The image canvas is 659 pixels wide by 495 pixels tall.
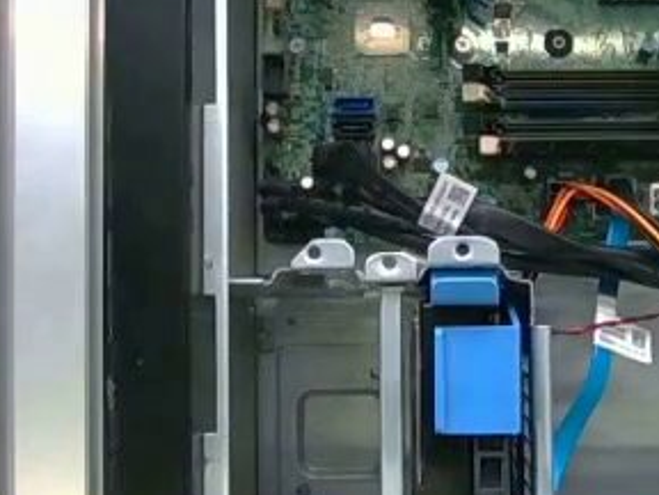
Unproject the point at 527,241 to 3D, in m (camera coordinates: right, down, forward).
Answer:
(0.064, -0.002, 0.290)

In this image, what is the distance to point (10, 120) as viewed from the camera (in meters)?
0.41

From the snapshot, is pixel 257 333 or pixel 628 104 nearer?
pixel 628 104

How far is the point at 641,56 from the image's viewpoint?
35.6cm

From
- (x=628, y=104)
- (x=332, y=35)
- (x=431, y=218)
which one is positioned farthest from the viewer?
(x=332, y=35)

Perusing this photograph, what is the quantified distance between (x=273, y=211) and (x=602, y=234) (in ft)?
0.42

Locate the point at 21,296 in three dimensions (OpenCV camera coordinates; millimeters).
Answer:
(-127, 21, 397)

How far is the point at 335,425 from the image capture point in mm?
373

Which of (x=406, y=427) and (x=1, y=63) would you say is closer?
(x=406, y=427)

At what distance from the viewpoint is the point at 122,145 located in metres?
0.21

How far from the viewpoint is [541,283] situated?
311 millimetres

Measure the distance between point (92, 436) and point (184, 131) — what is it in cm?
21.4

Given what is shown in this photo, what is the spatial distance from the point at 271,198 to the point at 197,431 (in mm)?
141

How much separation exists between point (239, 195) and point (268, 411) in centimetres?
10.1

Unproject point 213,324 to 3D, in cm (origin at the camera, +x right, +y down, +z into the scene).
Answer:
(-2.6, 1.8, 21.4)

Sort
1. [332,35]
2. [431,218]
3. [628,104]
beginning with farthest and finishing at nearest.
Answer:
1. [332,35]
2. [628,104]
3. [431,218]

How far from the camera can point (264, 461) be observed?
37.3cm

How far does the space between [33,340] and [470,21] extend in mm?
223

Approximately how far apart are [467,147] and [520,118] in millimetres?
24

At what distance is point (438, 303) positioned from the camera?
0.22m

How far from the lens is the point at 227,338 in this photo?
0.21 meters

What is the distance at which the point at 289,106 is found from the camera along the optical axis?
37.0cm

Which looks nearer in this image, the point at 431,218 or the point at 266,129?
the point at 431,218
